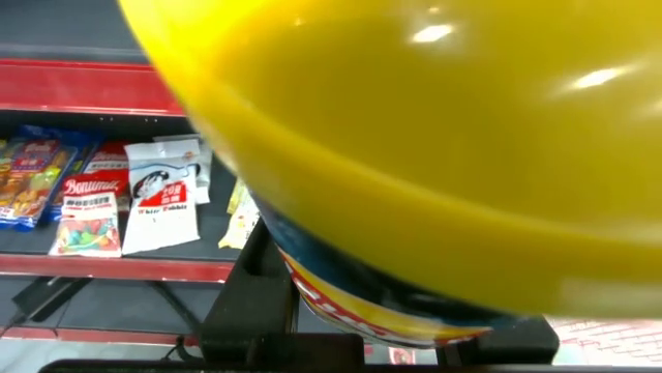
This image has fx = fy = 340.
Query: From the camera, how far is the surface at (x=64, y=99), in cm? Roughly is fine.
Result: 27
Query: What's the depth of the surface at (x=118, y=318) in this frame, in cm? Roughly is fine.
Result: 93
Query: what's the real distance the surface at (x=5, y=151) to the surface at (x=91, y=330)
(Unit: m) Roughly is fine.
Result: 0.52
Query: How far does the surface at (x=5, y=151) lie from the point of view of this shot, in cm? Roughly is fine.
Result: 69
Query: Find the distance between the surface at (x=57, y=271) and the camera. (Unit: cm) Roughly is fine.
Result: 62
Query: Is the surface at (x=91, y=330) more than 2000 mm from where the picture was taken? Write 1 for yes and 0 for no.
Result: 0
